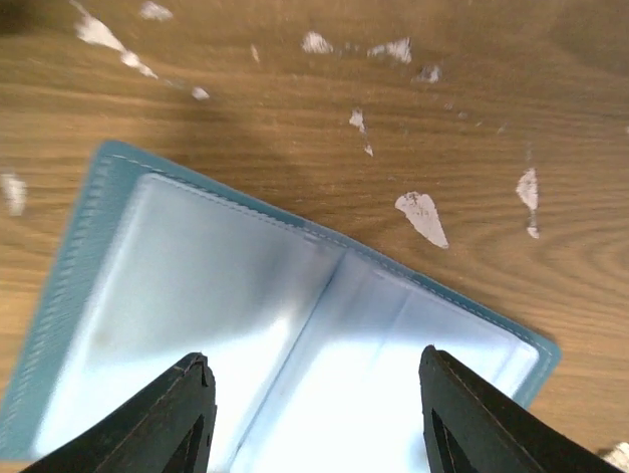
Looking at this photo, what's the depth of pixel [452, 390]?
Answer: 7.7 centimeters
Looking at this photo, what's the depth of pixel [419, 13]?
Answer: 11.6 centimeters
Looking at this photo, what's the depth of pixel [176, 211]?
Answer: 12.5 centimeters
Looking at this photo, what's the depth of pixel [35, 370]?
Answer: 12.9 centimeters
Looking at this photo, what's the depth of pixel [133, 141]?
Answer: 12.6 centimeters
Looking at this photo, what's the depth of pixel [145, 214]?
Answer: 12.5 centimeters
